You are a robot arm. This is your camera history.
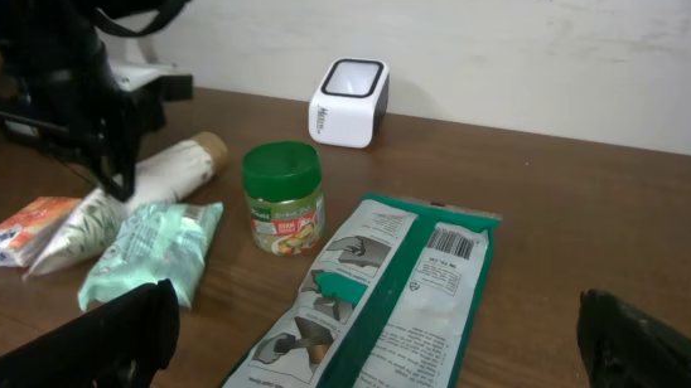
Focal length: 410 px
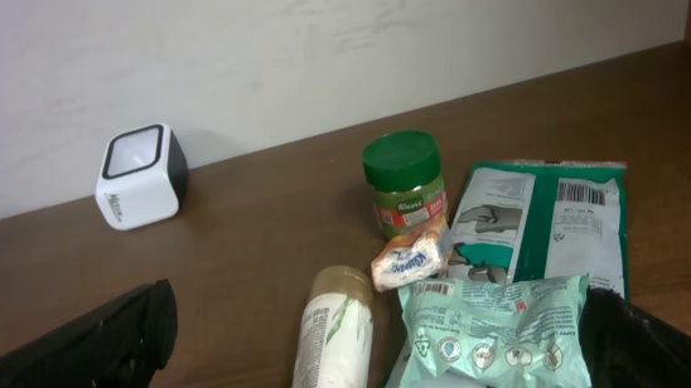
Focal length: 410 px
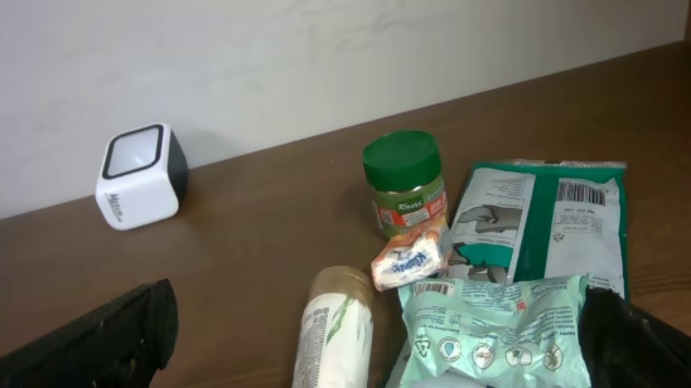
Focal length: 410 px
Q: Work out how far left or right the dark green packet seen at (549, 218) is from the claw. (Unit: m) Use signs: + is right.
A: +0.147
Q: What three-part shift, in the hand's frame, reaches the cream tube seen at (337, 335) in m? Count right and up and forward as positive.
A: -0.019, -0.126, +0.107
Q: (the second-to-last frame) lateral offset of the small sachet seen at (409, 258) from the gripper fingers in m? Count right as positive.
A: +0.027
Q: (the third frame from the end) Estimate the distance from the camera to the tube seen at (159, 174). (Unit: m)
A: 0.385
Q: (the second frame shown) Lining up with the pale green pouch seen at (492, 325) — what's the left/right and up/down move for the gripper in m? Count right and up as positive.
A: +0.072, -0.117
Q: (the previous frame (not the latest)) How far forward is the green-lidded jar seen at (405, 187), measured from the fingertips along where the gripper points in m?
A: 0.224
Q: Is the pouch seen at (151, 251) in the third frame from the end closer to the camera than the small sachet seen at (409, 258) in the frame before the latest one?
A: No
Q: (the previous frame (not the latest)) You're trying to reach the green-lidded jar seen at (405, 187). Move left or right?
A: right
